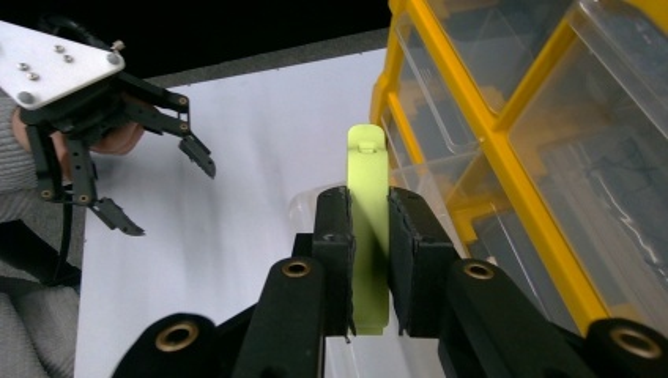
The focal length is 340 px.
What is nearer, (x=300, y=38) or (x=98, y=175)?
(x=98, y=175)

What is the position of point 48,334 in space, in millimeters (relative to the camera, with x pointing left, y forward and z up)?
(328, 391, -168)

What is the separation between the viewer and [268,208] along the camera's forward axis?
0.393m

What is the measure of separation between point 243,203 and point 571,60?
0.335m

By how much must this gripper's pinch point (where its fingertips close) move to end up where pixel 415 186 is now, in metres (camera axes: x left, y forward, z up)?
(-0.038, 0.085, 0.008)

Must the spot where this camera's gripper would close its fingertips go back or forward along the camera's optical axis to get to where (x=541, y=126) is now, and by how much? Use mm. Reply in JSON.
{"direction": "forward", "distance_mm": 39}

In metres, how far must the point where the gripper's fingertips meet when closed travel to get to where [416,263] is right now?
0.042

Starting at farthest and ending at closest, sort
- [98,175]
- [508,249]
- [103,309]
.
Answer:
1. [98,175]
2. [103,309]
3. [508,249]

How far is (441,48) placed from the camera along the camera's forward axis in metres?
0.206

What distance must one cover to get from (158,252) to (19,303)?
0.226 meters

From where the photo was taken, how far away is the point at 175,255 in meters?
0.366

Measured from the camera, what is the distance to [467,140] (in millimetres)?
198

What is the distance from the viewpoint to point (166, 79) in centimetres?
129.7

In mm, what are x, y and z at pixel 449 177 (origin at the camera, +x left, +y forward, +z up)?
(-71, 208, 7)

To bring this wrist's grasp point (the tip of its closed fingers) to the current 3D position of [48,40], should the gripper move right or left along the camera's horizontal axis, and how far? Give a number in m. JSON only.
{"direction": "left", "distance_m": 0.183}

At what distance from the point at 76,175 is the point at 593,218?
0.315 meters

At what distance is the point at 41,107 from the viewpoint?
0.236 meters

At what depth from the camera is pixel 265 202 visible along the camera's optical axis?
1.300 feet

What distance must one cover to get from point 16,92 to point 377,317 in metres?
0.246

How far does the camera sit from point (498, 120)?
171 millimetres

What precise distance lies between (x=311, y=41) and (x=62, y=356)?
122.6 centimetres

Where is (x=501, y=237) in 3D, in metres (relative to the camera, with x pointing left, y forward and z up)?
(-0.125, 0.254, -0.036)

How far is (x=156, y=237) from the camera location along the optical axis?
14.77 inches

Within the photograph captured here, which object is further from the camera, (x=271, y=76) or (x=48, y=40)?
(x=271, y=76)

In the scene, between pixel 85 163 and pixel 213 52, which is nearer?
pixel 85 163

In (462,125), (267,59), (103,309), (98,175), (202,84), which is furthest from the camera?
(267,59)

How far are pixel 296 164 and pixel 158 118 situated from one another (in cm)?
17.5
